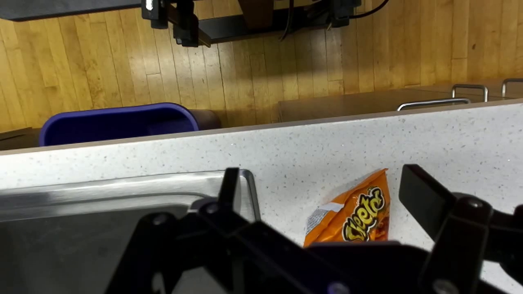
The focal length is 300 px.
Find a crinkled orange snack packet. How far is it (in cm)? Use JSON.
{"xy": [351, 219], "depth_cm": 28.4}
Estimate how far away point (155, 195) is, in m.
0.343
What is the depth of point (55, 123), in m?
0.707
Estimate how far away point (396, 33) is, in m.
1.113
